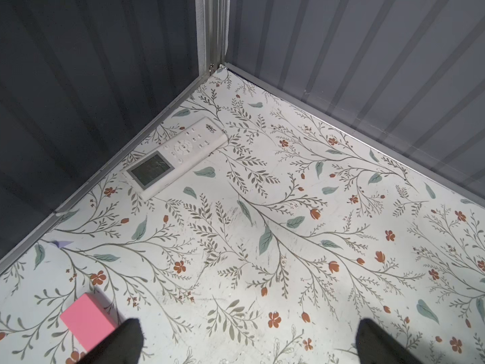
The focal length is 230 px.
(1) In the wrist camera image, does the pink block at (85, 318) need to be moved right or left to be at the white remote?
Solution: right
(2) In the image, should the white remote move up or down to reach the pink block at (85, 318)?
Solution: down
